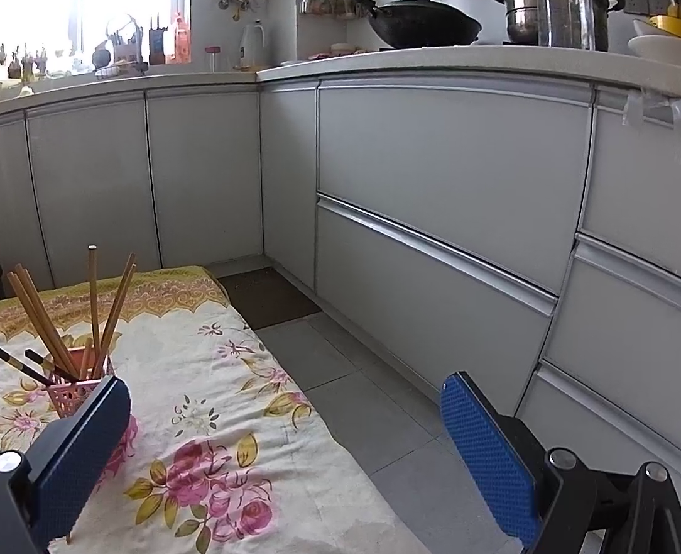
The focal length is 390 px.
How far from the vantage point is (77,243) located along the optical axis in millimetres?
1052

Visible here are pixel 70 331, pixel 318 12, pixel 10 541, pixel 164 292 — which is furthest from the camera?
pixel 318 12

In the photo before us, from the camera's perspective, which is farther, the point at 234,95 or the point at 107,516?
the point at 234,95

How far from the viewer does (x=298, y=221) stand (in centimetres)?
120.8

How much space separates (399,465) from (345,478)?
0.430 meters

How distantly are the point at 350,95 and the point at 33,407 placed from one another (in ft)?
2.925

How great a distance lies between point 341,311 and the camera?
1.114m

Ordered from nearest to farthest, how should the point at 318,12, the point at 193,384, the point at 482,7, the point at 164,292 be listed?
the point at 193,384, the point at 164,292, the point at 482,7, the point at 318,12

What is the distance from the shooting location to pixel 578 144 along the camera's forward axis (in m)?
0.458

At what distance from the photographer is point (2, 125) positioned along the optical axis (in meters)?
0.763

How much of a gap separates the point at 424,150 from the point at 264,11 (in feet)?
4.702

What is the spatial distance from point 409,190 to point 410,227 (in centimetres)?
7.6

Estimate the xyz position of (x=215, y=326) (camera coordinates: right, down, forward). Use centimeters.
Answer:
(-20.5, 8.3, 61.5)

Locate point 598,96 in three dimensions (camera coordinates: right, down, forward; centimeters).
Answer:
(36.8, -24.2, 40.7)

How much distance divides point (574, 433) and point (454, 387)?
613 millimetres

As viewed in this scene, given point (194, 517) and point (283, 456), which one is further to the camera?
point (283, 456)

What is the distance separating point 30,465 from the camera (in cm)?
5.6

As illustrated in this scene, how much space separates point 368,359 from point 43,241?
108.6cm

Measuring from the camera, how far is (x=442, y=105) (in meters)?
0.647

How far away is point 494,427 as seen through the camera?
0.088 metres

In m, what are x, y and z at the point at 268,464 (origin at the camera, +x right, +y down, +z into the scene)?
(-0.072, 0.202, 0.378)

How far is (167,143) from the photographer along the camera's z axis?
1.118m

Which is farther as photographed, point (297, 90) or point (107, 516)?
point (297, 90)
